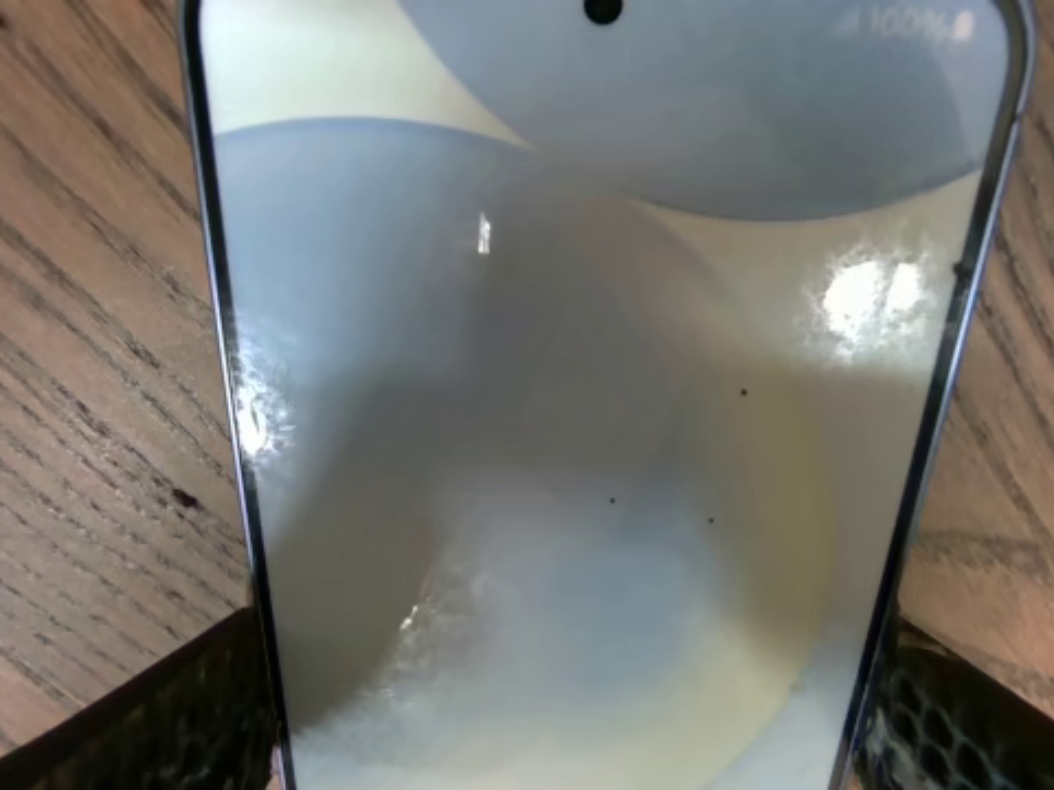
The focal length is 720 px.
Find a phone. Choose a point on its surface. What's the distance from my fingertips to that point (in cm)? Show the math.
Where the fingertips would meet: pixel (573, 648), depth ≈ 9.5 cm
Phone: pixel (600, 222), depth ≈ 7.5 cm
Ahead = object depth − fingertip depth = 7.5 − 9.5 = -2.0 cm
Right of the fingertips ≈ 0.3 cm
Down from the fingertips ≈ -5.2 cm
Total distance = √(ahead² + right² + down²) = √((-2.0)² + 0.3² + (-5.2)²) = 5.6 cm
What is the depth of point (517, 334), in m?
0.079
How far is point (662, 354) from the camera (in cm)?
8.0
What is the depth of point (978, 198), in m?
0.077
